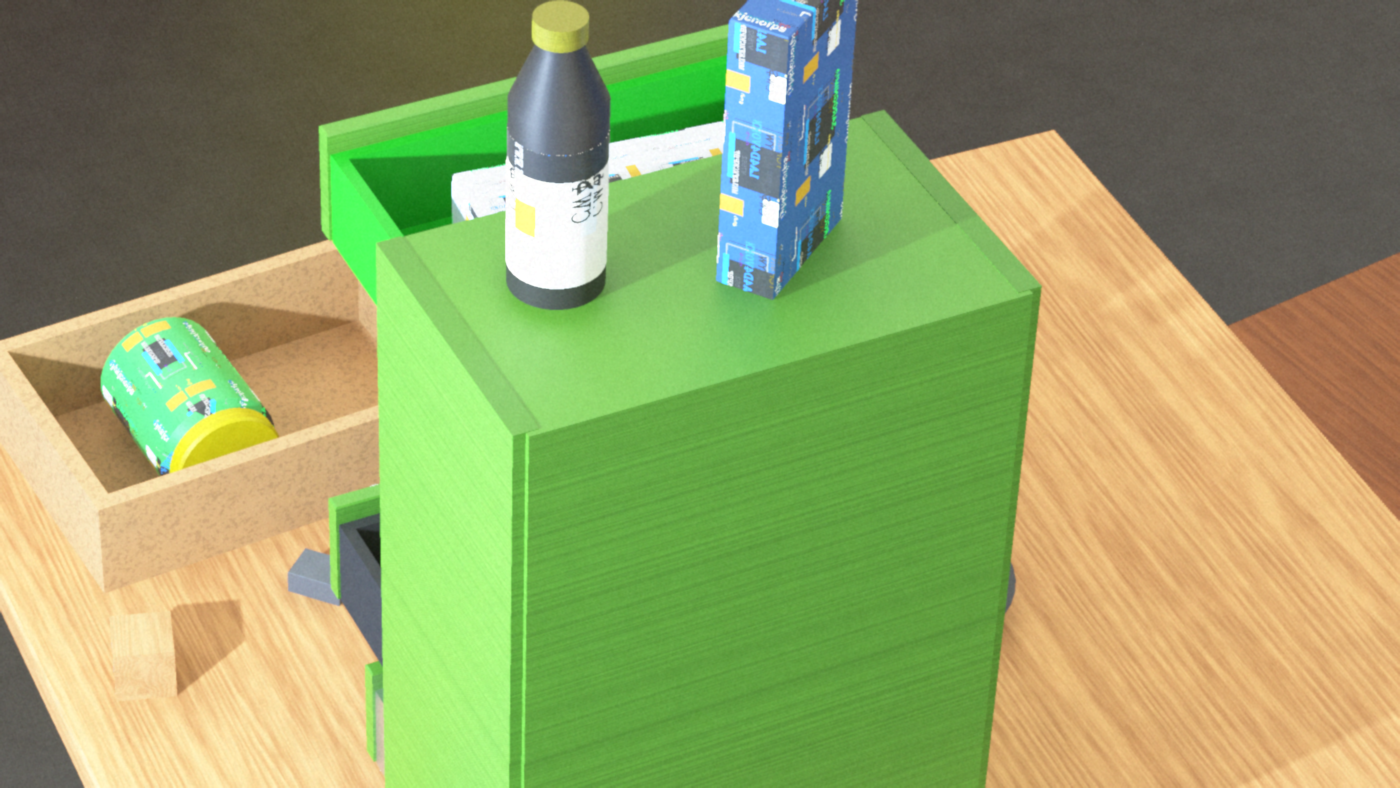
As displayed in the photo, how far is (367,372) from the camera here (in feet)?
9.788

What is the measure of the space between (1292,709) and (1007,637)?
19.9 centimetres

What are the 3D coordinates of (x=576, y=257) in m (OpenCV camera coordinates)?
(-0.067, -0.074, 2.226)

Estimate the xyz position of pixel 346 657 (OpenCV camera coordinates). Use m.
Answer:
(-0.238, 0.177, 2.750)

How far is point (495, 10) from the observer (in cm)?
481.2

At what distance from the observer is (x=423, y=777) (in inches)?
97.35

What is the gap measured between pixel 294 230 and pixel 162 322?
1.590 m

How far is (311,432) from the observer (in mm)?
2815

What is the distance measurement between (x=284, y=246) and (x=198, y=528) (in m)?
1.662

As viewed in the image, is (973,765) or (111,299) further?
(111,299)

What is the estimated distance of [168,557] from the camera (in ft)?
9.196

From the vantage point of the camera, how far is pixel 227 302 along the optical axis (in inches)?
116.27

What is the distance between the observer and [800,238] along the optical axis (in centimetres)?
226.7

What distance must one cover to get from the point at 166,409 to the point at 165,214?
1.683 metres

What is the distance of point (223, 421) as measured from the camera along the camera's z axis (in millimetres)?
2803

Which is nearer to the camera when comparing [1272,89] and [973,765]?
[973,765]

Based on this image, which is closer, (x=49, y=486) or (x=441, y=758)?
(x=441, y=758)

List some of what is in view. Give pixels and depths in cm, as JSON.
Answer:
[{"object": "jar", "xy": [181, 396], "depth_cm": 282.2}, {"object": "block", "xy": [312, 577], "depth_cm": 278.5}]
